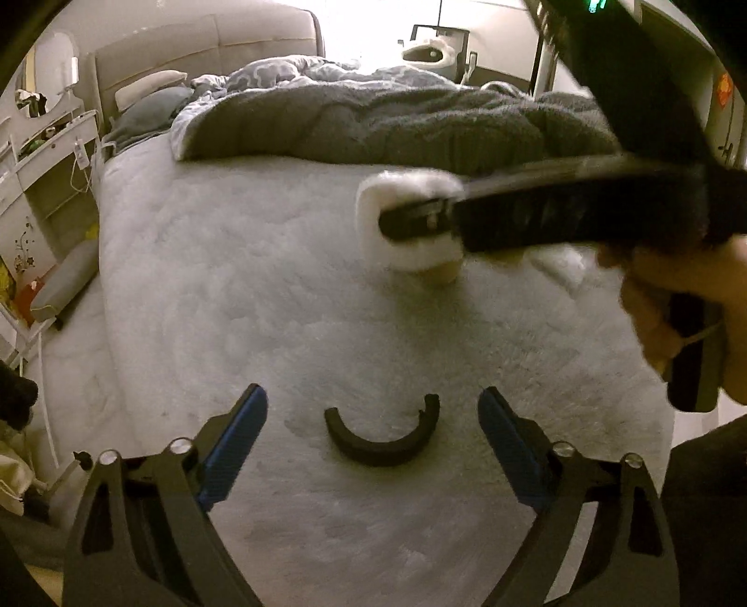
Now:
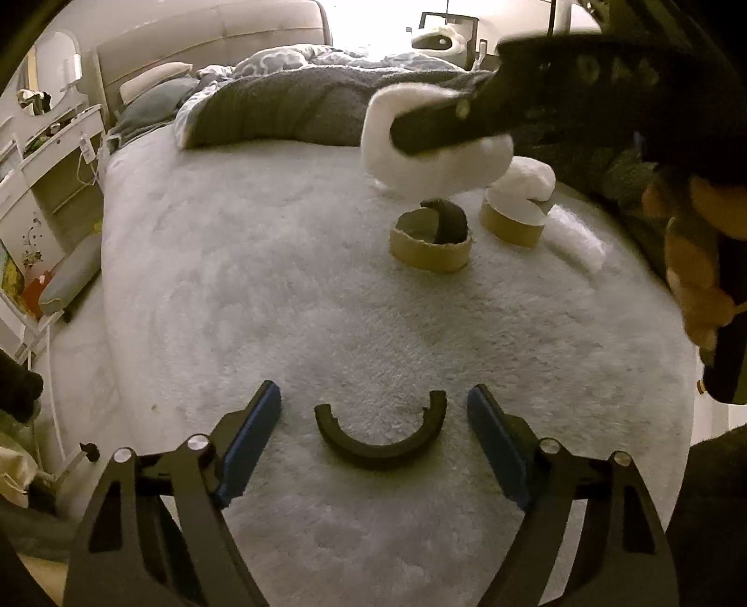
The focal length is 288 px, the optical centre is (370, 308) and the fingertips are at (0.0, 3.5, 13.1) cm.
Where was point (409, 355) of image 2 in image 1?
[405, 363]
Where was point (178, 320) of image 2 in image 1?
[186, 330]
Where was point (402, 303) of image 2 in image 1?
[398, 317]
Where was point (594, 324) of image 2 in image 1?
[574, 333]
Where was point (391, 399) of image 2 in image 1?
[390, 403]
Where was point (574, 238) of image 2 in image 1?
[555, 254]
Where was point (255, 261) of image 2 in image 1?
[260, 277]
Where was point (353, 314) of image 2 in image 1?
[353, 327]
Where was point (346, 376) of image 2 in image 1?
[349, 382]
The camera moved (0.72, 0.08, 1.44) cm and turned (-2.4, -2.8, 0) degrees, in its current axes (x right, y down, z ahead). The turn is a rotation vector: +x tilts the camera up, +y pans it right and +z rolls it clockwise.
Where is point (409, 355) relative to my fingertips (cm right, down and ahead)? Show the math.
Match in image 1: (405, 363)
Lens distortion: small
Without the rotation = (405, 363) rotated by (2.4, 2.8, 0) degrees = (419, 351)
Disparity in x = 419 − 409 = 10 px
Pixels from centre = 419 − 370 = 49 px
Depth = (focal length × move right − pixels from centre × move ahead) / disparity = (288 × 0.72 − 49 × 1.44) / 10 = (207.36 − 70.56) / 10 = 136.8 / 10 = 13.7 cm
Right of the camera = (x − centre x) × depth / focal length = (409 − 370) × 13.7 / 288 = 1.9 cm
Down from the camera = (y − centre y) × depth / focal length = (355 − 308) × 13.7 / 288 = 2.2 cm
From the fingertips = (right, down, depth) − fingertips = (1.9, 2.2, 13.7) − (0.0, 3.5, 13.1) = (1.9, -1.3, 0.6) cm
Is that point where the fingertips would close? maybe
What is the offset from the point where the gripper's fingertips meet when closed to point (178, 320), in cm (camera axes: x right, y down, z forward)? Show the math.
Match in image 1: (186, 330)
Lens distortion: too large to triangulate
Depth ≈ 14.4 cm
Right of the camera ≈ -11.5 cm
Down from the camera ≈ 0.7 cm
From the fingertips = (right, down, depth) − fingertips = (-11.5, 0.7, 14.4) − (0.0, 3.5, 13.1) = (-11.5, -2.8, 1.3) cm
Is that point where the fingertips would close? no
